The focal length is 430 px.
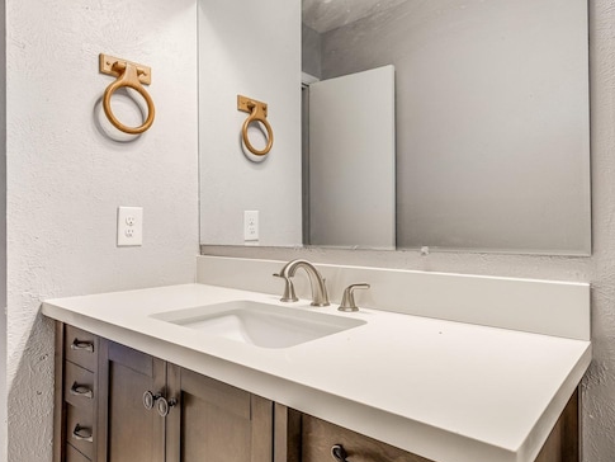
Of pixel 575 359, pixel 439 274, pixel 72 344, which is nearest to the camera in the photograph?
pixel 575 359

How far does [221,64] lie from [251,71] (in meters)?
0.13

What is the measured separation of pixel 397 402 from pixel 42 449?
1131 mm

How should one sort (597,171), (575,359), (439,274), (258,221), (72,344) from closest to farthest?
(575,359) → (597,171) → (439,274) → (72,344) → (258,221)

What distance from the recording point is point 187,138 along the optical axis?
1518 millimetres

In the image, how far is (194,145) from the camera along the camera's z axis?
1.55m

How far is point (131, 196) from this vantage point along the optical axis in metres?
1.36

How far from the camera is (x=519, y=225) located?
902 millimetres

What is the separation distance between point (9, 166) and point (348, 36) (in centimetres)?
95

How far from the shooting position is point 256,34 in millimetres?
1453

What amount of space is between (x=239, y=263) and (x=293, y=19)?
78 centimetres

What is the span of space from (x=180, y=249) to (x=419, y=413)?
117 cm

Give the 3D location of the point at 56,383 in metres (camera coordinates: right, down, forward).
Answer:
(-0.68, 0.41, 1.19)

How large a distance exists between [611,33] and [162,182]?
49.2 inches

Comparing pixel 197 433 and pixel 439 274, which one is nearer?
pixel 197 433

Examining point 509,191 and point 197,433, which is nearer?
point 197,433

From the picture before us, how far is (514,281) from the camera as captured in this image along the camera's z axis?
84 cm

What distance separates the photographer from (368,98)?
3.79ft

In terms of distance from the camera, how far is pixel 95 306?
1.09m

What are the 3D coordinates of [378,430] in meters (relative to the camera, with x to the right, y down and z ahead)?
(0.08, 0.23, 0.49)

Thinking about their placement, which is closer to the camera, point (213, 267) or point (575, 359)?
point (575, 359)

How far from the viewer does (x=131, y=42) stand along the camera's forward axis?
1.35m

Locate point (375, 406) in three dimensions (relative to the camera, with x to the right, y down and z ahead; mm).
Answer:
(80, 203, 493)
